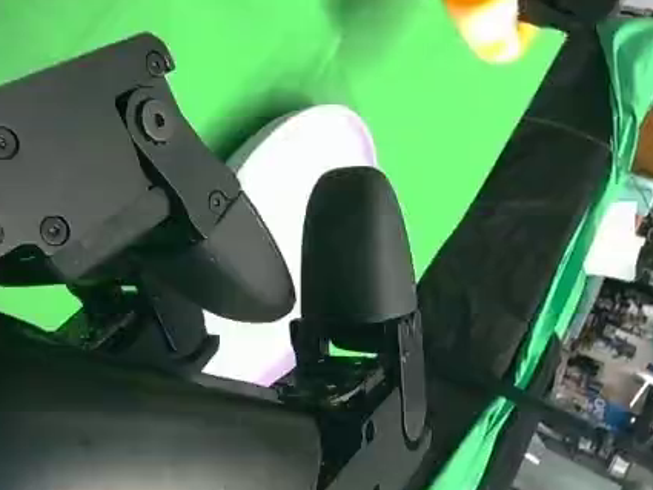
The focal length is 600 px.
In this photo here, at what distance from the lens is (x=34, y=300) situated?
0.24m

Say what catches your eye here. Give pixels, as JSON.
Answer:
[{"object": "plate", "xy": [311, 148]}]

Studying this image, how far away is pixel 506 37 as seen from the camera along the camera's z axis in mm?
327

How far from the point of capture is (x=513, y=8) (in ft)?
1.04

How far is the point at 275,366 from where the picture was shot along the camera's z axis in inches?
15.48
